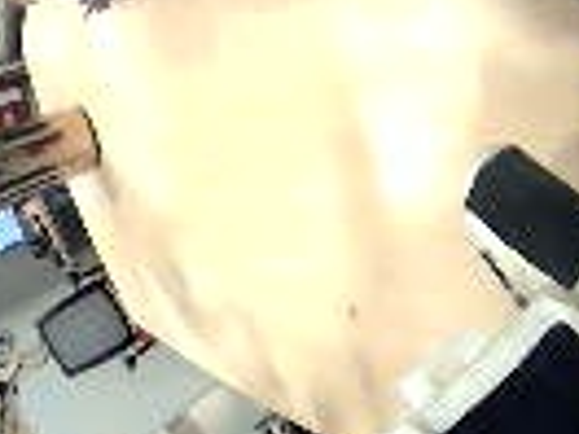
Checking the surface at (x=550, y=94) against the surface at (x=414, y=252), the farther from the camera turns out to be the surface at (x=414, y=252).
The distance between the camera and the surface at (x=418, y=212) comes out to 16.4 centimeters.
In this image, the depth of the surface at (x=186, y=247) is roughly 36.5 centimeters.
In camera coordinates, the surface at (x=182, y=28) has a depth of 22.0 centimeters.
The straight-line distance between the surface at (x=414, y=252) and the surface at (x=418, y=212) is 2.4 centimeters.
